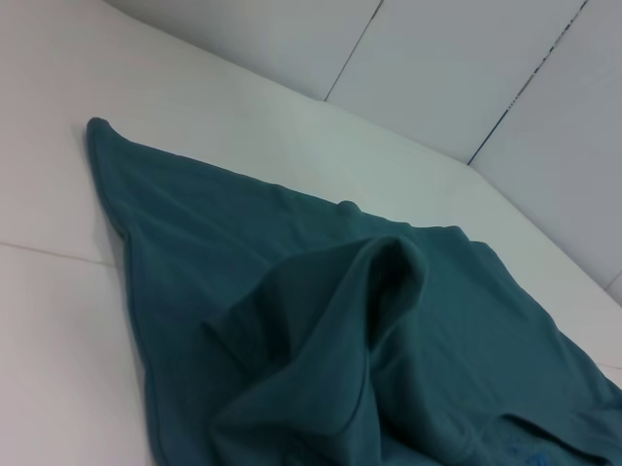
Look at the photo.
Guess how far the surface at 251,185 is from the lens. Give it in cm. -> That's 55.6cm.
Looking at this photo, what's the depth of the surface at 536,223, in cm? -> 108.3cm, roughly.
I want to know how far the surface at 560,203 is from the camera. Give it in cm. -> Depth: 105.2cm.
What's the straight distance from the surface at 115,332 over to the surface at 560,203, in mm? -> The distance is about 928mm.
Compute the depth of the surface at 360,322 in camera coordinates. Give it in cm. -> 26.4cm.
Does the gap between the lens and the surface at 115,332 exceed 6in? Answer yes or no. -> yes
